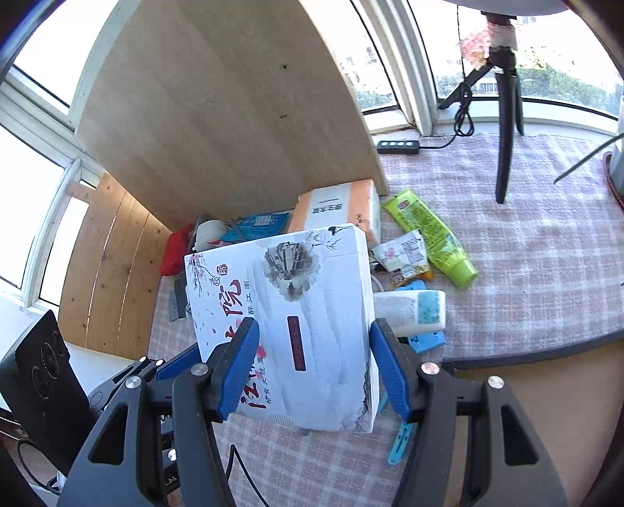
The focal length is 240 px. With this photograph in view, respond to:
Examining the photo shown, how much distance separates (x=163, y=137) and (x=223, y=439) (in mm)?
499

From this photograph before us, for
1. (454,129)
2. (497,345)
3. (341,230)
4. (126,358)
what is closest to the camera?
(341,230)

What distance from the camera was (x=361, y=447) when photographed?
0.21 m

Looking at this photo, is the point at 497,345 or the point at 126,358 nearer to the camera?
the point at 497,345

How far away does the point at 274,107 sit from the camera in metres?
0.23

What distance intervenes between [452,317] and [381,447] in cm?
16.8

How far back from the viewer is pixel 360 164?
276 mm

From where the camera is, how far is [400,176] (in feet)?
1.02

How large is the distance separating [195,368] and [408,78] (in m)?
0.35

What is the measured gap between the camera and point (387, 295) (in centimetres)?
22.7

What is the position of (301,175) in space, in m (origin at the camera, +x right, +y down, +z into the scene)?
(-0.015, -0.115, 0.313)

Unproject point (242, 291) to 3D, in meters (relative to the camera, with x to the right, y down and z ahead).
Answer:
(-0.039, 0.017, 0.130)

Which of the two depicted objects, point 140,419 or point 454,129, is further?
point 454,129

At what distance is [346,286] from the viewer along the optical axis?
4.40 inches

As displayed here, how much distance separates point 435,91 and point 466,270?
26.9 cm

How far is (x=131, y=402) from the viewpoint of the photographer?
0.05m

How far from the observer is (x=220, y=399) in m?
0.07

